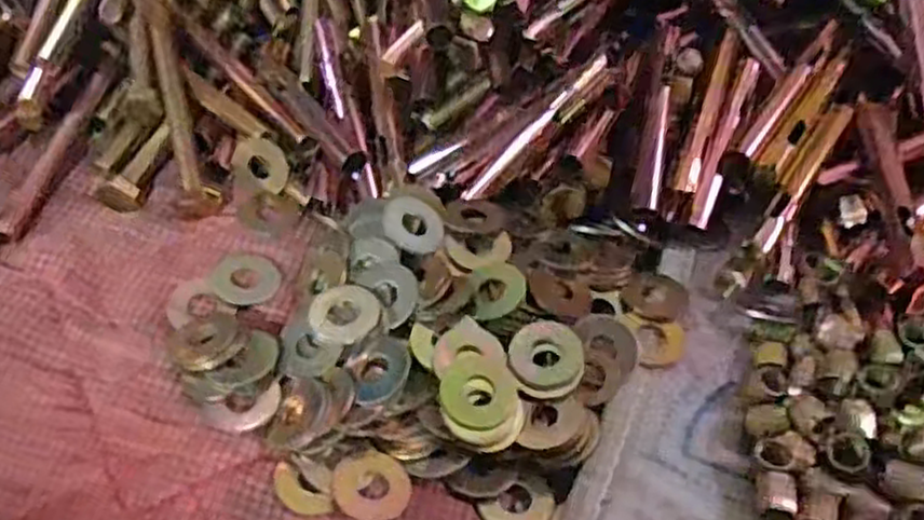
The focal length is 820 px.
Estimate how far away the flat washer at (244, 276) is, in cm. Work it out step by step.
Opposite edges: (206, 279), (282, 279)
Real size ≈ 2.8 cm
Size in pixels = 282 - 206 = 76 px
Depth = focal length * real size / size in pixels = 820 * 2.8 / 76 = 30.2 cm
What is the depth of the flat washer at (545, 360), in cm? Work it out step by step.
Opposite edges: (545, 320), (545, 399)
Real size ≈ 2.7 cm
Size in pixels = 399 - 320 = 79 px
Depth = focal length * real size / size in pixels = 820 * 2.7 / 79 = 28.0 cm
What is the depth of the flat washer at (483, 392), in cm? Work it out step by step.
Opposite edges: (438, 394), (518, 394)
Real size ≈ 2.6 cm
Size in pixels = 518 - 438 = 80 px
Depth = focal length * real size / size in pixels = 820 * 2.6 / 80 = 26.6 cm
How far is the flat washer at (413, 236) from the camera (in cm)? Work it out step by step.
Opposite edges: (381, 225), (444, 225)
Real size ≈ 2.3 cm
Size in pixels = 444 - 381 = 63 px
Depth = focal length * real size / size in pixels = 820 * 2.3 / 63 = 29.9 cm
